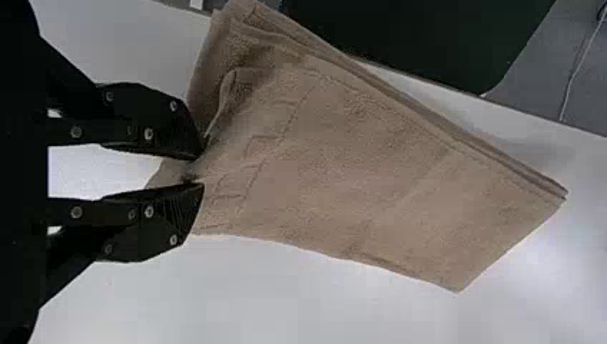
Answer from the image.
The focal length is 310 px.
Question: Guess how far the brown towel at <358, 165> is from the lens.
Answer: The z-distance from the camera to the brown towel at <358, 165> is 11.0 in.

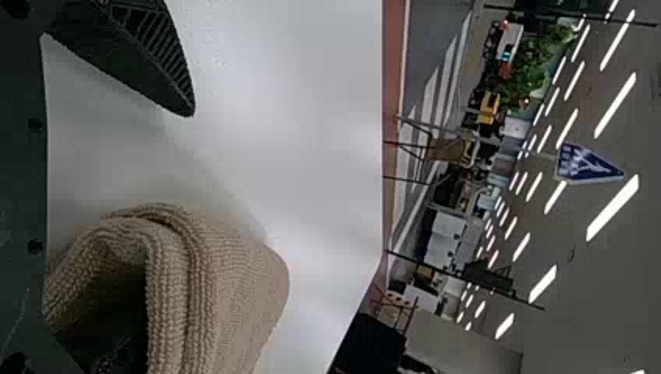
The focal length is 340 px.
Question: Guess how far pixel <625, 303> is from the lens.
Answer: The z-distance from the camera to pixel <625, 303> is 142.1 in.

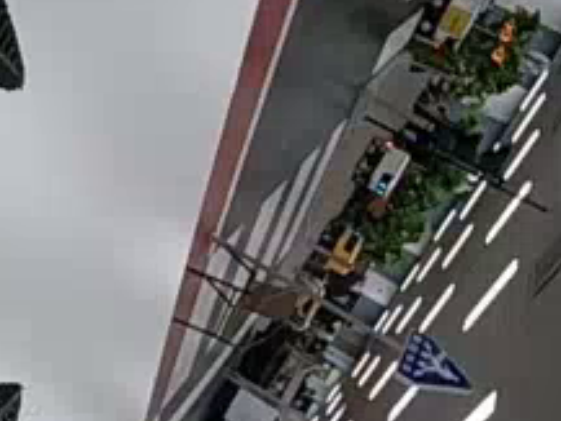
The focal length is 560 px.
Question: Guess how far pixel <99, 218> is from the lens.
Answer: The z-distance from the camera to pixel <99, 218> is 18.7 in.

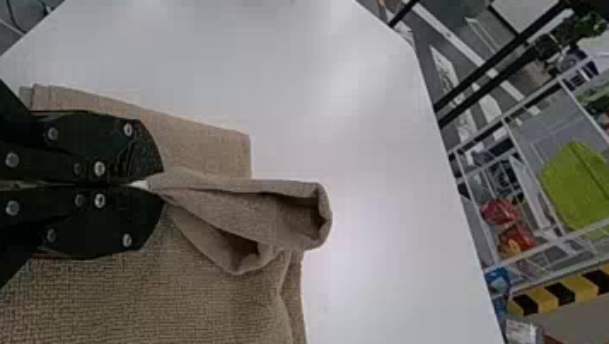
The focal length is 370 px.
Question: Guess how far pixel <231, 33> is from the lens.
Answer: The z-distance from the camera to pixel <231, 33> is 18.9 in.

